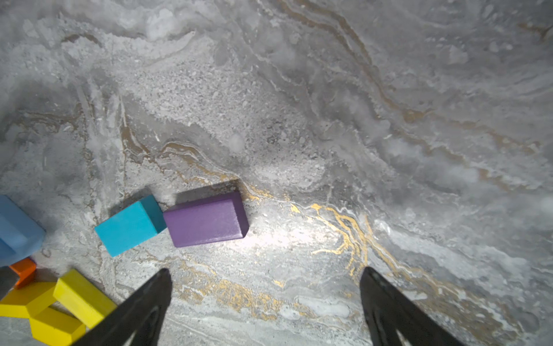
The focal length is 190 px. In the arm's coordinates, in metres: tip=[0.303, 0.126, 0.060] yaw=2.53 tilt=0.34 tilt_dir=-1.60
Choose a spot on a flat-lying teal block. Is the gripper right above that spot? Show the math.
Flat-lying teal block: at (137, 222)
Going straight down, the gripper lands at: (283, 227)
Error right in the image ≈ -0.120 m
Error up in the image ≈ -0.002 m
Image right, in the arm's axes = (cos(yaw), sin(yaw)) = (cos(2.53), sin(2.53)) = (-0.819, 0.574)
Image up, in the arm's axes = (-sin(yaw), cos(yaw)) = (-0.574, -0.819)
Move = error right · image right + error up · image up = -0.120 · (-0.819, 0.574) + (-0.002) · (-0.574, -0.819) = (0.099, -0.067) m
New position = tip + move = (0.303, 0.126) + (0.099, -0.067) = (0.402, 0.059) m
Length of the move = √(0.099² + (-0.067)²) = 0.120 m
Lined up (within 0.02 m)? 0.120 ≥ 0.02, so no
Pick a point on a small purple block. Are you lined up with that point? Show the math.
Small purple block: at (206, 220)
Going straight down, the gripper lands at: (283, 227)
Error right in the image ≈ -0.056 m
Error up in the image ≈ 0.006 m
Image right, in the arm's axes = (cos(yaw), sin(yaw)) = (cos(2.53), sin(2.53)) = (-0.819, 0.574)
Image up, in the arm's axes = (-sin(yaw), cos(yaw)) = (-0.574, -0.819)
Move = error right · image right + error up · image up = -0.056 · (-0.819, 0.574) + 0.006 · (-0.574, -0.819) = (0.042, -0.037) m
New position = tip + move = (0.303, 0.126) + (0.042, -0.037) = (0.345, 0.089) m
Length of the move = √(0.042² + (-0.037)²) = 0.056 m
Lined up (within 0.02 m)? 0.056 ≥ 0.02, so no
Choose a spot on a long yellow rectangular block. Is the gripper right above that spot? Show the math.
Long yellow rectangular block: at (56, 328)
Going straight down, the gripper lands at: (283, 227)
Error right in the image ≈ -0.252 m
Error up in the image ≈ -0.137 m
Image right, in the arm's axes = (cos(yaw), sin(yaw)) = (cos(2.53), sin(2.53)) = (-0.819, 0.574)
Image up, in the arm's axes = (-sin(yaw), cos(yaw)) = (-0.574, -0.819)
Move = error right · image right + error up · image up = -0.252 · (-0.819, 0.574) + (-0.137) · (-0.574, -0.819) = (0.285, -0.032) m
New position = tip + move = (0.303, 0.126) + (0.285, -0.032) = (0.588, 0.094) m
Length of the move = √(0.285² + (-0.032)²) = 0.287 m
Lined up (within 0.02 m)? 0.287 ≥ 0.02, so no
